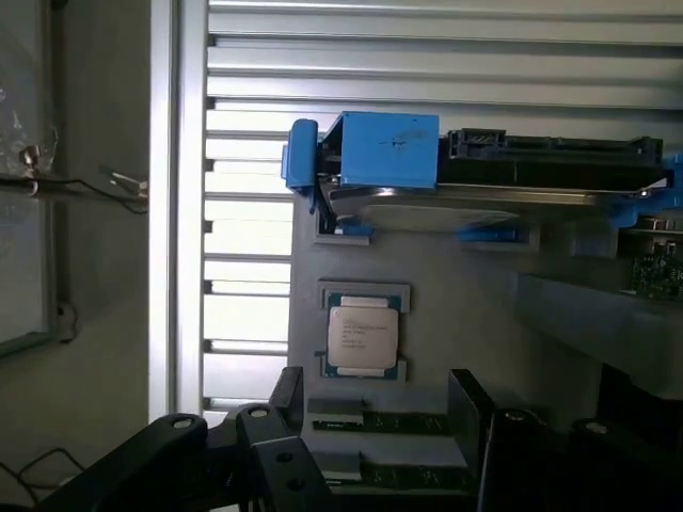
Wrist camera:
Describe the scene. A black gripper reaches in from the bottom over a grey plate holding computer parts. A processor sits in a grey holder in the middle, with a hard drive in a blue holder above it and green circuit boards below. A grooved metal surface lies underneath, and the floor with some cables shows on the left.
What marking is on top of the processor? Small printed lines of text
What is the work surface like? It is a silver metal surface with long parallel grooves, with a grey plate on top.
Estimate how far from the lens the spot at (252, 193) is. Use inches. Roughly 10.8 in.
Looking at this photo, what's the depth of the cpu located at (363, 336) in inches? Roughly 10.0 in.
